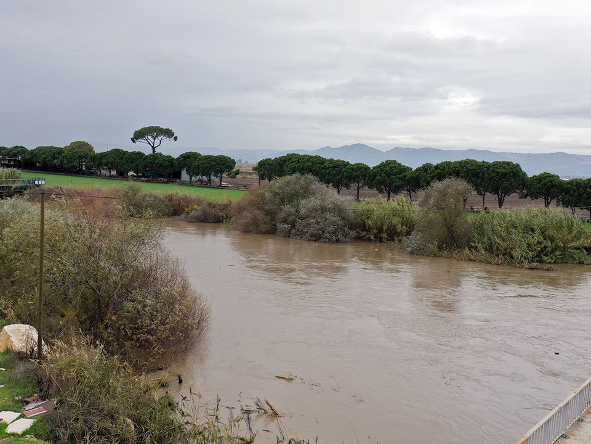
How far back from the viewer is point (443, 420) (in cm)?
1093

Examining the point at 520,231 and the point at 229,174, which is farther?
the point at 229,174

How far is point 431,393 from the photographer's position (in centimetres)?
1223

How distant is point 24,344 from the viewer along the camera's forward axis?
1249cm

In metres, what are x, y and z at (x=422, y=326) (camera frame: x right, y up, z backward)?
(4.59, -3.79, -17.84)

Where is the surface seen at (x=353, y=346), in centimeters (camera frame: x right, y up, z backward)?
(184, -393, -1564)

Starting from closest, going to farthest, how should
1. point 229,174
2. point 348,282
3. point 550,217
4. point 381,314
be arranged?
point 381,314 → point 348,282 → point 550,217 → point 229,174

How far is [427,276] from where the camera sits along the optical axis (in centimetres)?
2705

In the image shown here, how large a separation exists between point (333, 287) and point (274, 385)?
11.6 m

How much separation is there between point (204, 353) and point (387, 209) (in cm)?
2634

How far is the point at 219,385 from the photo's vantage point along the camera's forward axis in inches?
501

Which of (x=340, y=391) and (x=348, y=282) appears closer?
(x=340, y=391)

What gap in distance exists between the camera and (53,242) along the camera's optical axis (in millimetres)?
13439

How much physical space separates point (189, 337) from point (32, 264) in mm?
4626

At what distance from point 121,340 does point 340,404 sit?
6002 mm

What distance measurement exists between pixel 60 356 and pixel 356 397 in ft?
21.9

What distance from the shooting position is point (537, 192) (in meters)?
44.9

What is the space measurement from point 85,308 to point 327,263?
18.7 m

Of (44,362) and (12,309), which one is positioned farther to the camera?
(12,309)

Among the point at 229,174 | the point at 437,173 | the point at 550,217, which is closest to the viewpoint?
the point at 550,217

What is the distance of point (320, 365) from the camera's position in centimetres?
1406

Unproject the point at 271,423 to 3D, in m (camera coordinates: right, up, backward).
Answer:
(-0.50, -4.31, -10.73)

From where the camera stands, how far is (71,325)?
13.4m
